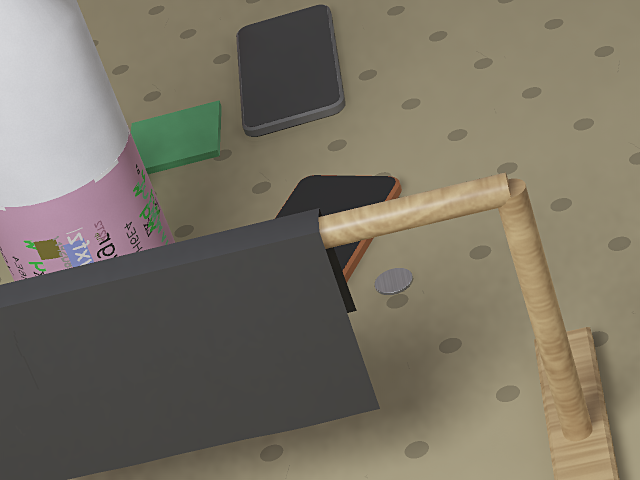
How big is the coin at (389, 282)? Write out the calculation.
True size: about 2.2 cm
Opposite edges: (375, 287), (412, 275)
Size in the image = sqrt((412 - 375)^2 + (287 - 275)^2) = 39 px
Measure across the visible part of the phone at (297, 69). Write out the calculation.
True size: about 7.1 cm
Opposite edges: (239, 78), (338, 63)
Size in the image = sqrt((338 - 239)^2 + (78 - 63)^2) = 100 px
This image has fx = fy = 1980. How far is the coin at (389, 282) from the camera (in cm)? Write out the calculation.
Depth = focal length * true size / size in the image = 1980 * 2.2 / 39 = 111.7 cm
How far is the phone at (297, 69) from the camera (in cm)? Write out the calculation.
Depth = focal length * true size / size in the image = 1980 * 7.1 / 100 = 140.6 cm
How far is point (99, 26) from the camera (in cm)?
149.5
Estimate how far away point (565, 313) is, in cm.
106.3
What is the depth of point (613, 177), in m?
1.150
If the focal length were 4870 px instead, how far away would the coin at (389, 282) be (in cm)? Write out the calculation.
Depth = focal length * true size / size in the image = 4870 * 2.2 / 39 = 274.7 cm
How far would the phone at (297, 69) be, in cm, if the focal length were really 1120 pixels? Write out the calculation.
Depth = focal length * true size / size in the image = 1120 * 7.1 / 100 = 79.5 cm
